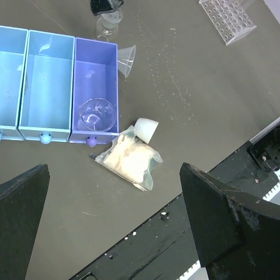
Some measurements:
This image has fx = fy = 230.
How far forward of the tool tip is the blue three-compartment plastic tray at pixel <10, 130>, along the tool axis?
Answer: About 0.139m along the axis.
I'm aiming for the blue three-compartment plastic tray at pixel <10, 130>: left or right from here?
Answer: left
